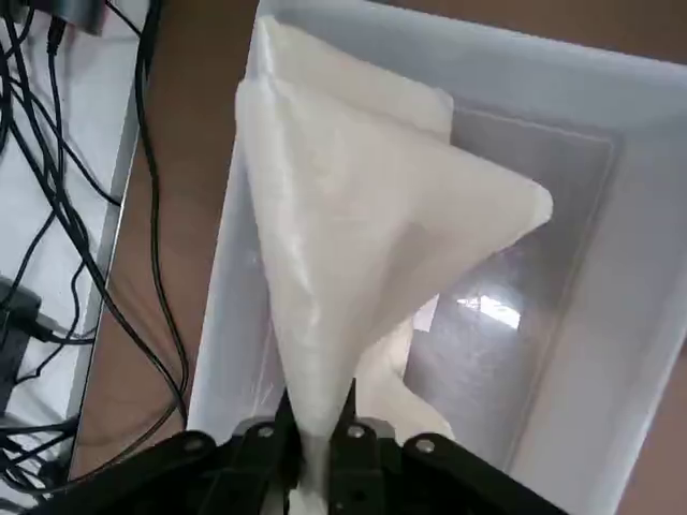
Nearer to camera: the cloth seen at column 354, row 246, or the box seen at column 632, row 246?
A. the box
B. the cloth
B.
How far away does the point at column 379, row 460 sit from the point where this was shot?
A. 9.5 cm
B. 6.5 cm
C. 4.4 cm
A.
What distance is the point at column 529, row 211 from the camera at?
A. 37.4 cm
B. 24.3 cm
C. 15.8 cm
C.
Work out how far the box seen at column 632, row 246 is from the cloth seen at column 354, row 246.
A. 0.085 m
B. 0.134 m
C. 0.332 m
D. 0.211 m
D.
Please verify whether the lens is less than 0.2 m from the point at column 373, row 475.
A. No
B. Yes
B.
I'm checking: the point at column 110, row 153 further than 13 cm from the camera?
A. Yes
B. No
A.
